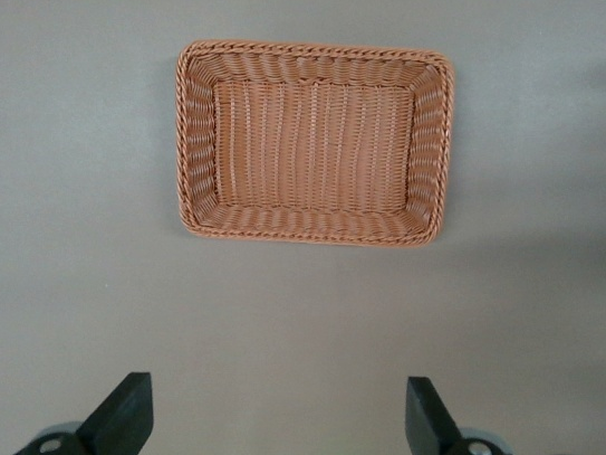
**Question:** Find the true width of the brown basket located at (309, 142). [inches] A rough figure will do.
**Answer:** Approximately 10 in

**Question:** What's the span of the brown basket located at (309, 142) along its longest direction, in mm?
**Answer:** Approximately 339 mm

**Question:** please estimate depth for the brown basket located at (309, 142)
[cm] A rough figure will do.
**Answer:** Approximately 60 cm

